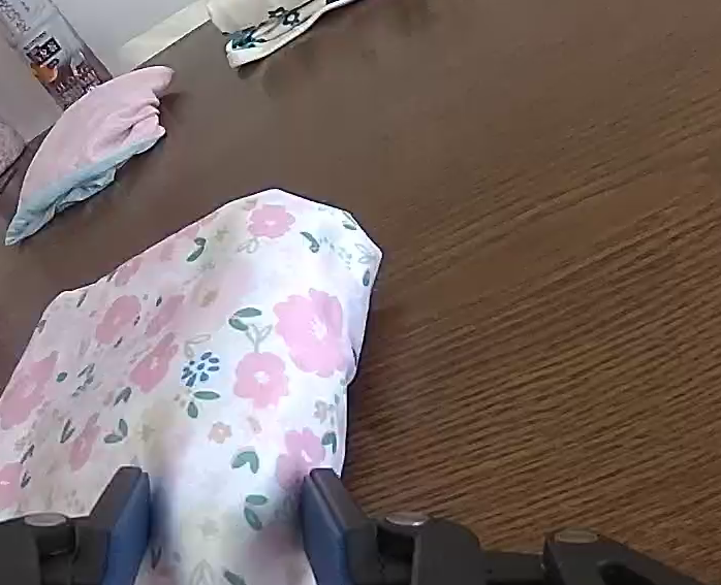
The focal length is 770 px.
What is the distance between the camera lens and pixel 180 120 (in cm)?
52.0

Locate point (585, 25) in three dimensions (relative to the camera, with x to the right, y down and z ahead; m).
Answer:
(0.098, -0.112, 0.305)

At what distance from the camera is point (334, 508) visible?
0.111m

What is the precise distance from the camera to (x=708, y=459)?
145 millimetres

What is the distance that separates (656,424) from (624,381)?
0.052 ft

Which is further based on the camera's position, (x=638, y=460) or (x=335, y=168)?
(x=335, y=168)

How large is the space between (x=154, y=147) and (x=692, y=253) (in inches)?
15.68

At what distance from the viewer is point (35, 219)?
50.7cm

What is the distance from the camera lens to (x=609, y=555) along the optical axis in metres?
0.086

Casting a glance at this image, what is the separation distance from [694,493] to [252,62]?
0.457 meters

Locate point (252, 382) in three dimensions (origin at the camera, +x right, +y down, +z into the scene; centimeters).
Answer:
(-2.1, 1.7, 14.8)

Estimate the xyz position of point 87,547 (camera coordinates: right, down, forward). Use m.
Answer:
(-0.034, 0.033, 0.090)

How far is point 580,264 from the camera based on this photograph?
0.208 metres

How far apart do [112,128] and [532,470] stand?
0.424m

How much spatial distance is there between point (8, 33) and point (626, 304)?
70.0 centimetres

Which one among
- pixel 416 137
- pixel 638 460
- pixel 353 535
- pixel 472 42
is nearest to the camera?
pixel 353 535

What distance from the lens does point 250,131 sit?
1.383 feet

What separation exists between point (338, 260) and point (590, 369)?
0.221ft

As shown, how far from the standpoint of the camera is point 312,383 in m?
0.154

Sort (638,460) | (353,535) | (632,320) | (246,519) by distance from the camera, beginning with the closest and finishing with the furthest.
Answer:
(353,535) → (246,519) → (638,460) → (632,320)

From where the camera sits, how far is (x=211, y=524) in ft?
0.409

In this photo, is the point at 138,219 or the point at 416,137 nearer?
the point at 416,137

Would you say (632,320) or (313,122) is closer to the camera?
(632,320)
